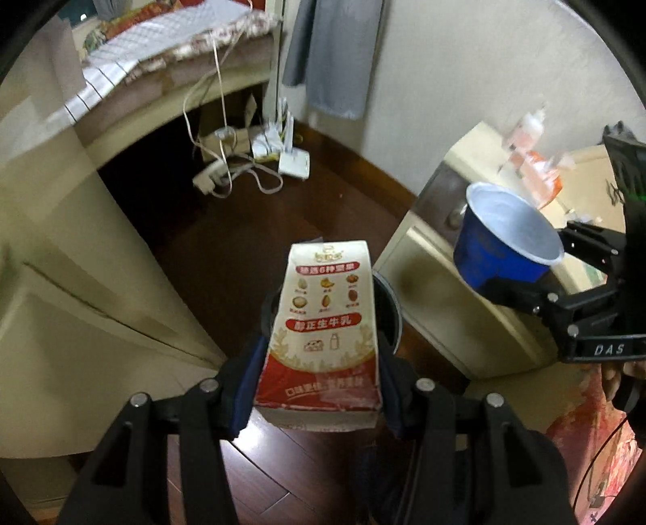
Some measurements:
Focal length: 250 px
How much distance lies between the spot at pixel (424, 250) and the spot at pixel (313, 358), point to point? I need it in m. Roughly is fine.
Around 0.39 meters, point to point.
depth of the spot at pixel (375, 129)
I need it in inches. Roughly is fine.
About 28 inches.
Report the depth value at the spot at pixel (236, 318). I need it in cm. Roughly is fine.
62 centimeters or so.
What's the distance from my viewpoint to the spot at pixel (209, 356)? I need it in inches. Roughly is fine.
The camera is 17 inches from the spot at pixel (209, 356).
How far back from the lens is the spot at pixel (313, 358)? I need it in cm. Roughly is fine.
Depth: 10 centimeters.
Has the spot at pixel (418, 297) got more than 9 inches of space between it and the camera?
yes
